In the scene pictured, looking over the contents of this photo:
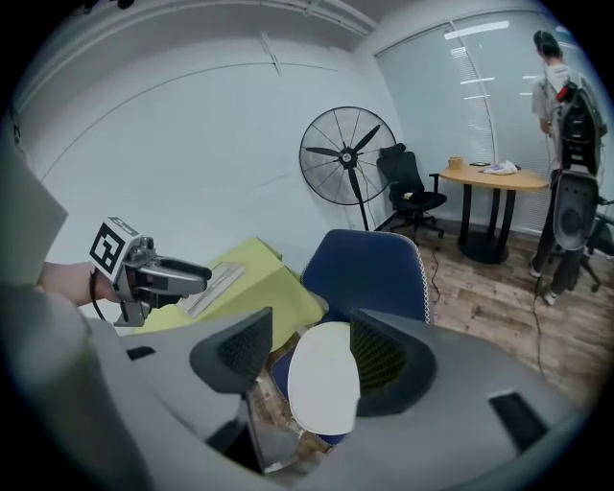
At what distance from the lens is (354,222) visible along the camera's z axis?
162.7cm

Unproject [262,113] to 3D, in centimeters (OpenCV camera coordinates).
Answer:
(-36.9, -101.2, 89.7)

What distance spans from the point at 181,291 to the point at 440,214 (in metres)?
2.591

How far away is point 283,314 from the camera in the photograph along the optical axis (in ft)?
1.785

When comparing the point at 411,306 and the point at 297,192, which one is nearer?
the point at 411,306

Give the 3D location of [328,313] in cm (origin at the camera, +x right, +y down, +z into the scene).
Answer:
(9.3, 34.3, 64.4)

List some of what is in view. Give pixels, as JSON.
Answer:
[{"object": "cushion", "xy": [324, 380]}]

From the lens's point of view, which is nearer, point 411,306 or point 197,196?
point 411,306

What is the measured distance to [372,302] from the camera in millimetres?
375

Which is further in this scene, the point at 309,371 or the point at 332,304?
the point at 332,304

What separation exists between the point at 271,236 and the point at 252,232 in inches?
6.25

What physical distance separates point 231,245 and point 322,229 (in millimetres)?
831

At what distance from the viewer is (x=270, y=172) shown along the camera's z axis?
1043 mm

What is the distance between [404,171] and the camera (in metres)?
1.538

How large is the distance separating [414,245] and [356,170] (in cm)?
115.3

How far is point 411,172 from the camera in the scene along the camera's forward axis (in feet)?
4.980

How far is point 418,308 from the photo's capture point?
0.257m

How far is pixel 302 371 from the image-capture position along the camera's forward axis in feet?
1.382
